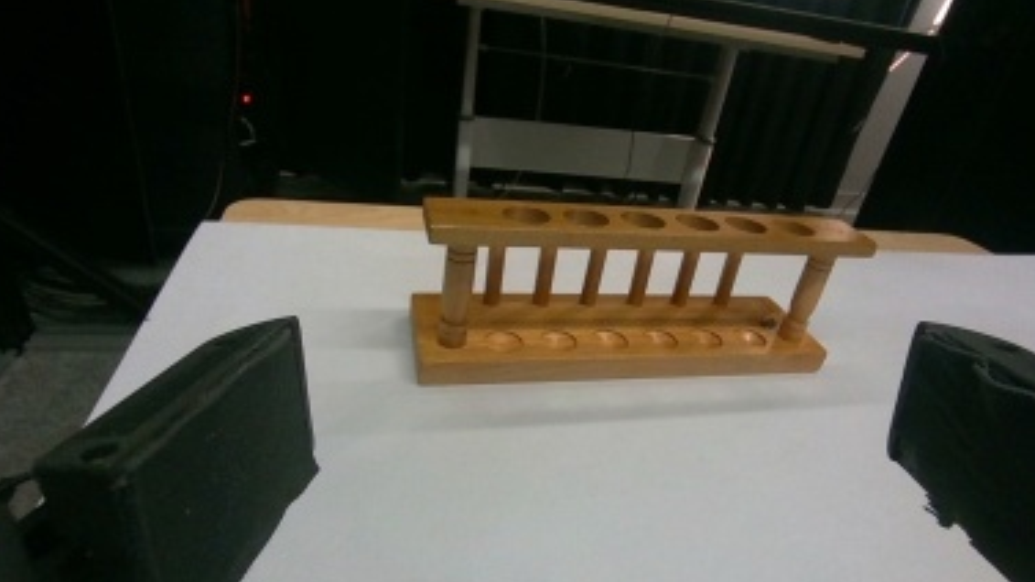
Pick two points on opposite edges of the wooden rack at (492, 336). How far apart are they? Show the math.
Physical size ≈ 9.0 cm
Edge pixels: (643, 210), (643, 377)
Size in the image = 377 − 210 = 167 px
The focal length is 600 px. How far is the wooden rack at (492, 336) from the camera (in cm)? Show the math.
Distance = focal length × physical size ÷ size in the image = 600 × 9.0 ÷ 167 = 32.3 cm
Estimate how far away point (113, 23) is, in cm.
106.7
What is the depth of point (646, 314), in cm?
35.6
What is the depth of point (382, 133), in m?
1.607
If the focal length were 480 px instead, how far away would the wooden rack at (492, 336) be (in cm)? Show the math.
Distance = focal length × physical size ÷ size in the image = 480 × 9.0 ÷ 167 = 25.9 cm
